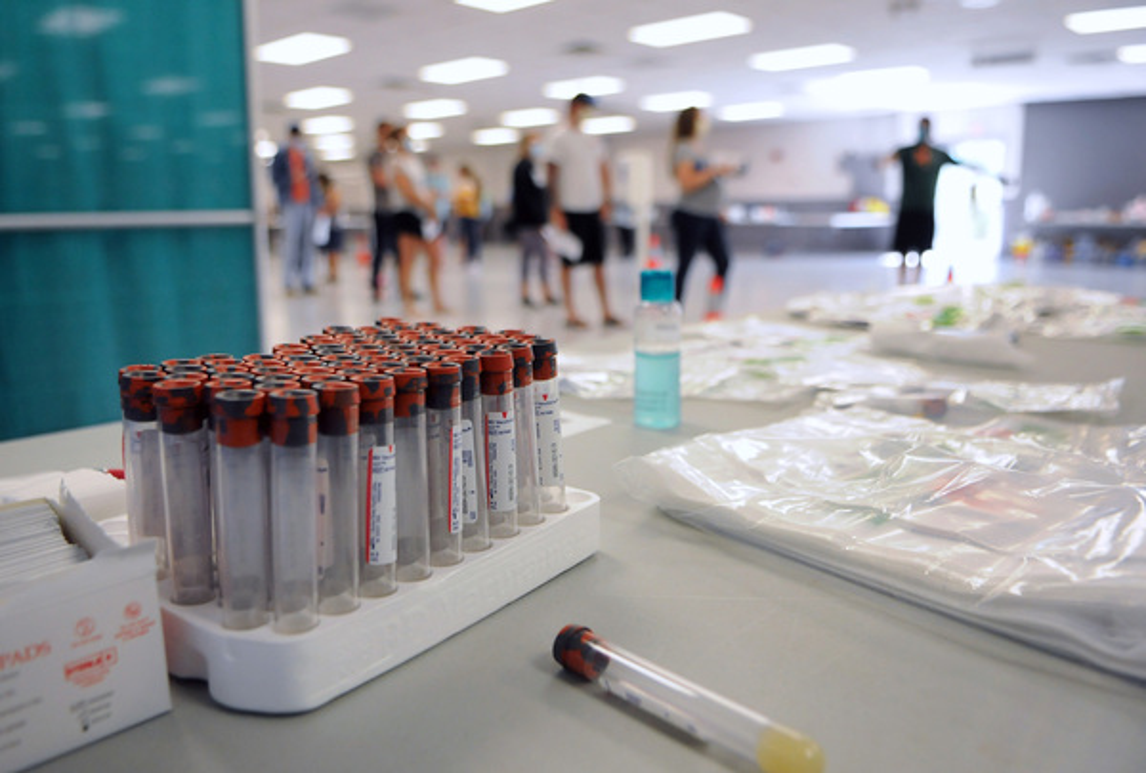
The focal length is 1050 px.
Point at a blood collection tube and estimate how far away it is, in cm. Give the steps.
Position in the image: (295, 510)
Edge pixels: (295, 390), (295, 632)
Size in pixels = 632 − 390 = 242 px
Actual size ≈ 9.8 cm
Depth = focal length × actual size ÷ size in pixels = 1050 × 9.8 ÷ 242 = 42.5 cm
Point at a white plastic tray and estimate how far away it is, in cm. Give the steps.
Position in the image: (373, 623)
Edge pixels: (178, 676), (598, 543)
Size in pixels = √((598 − 178)² + (676 − 543)²) = 441 px
Actual size ≈ 18.0 cm
Depth = focal length × actual size ÷ size in pixels = 1050 × 18.0 ÷ 441 = 42.9 cm
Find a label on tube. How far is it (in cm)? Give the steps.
Position in the image: (382, 506)
Edge pixels: (381, 565), (382, 445)
Size in pixels = √((382 − 381)² + (565 − 445)²) = 120 px
Actual size ≈ 5.0 cm
Depth = focal length × actual size ÷ size in pixels = 1050 × 5.0 ÷ 120 = 43.8 cm
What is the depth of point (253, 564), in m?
0.42
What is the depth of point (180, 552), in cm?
43.8
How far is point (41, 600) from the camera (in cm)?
38.8
